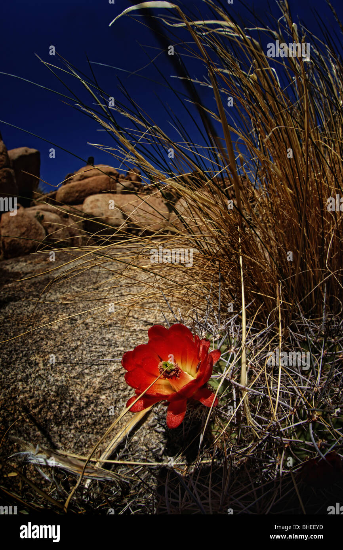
- the red cactus flower width (real): 5.1 centimeters
- sensor-to-red cactus flower distance: 17.8 centimeters
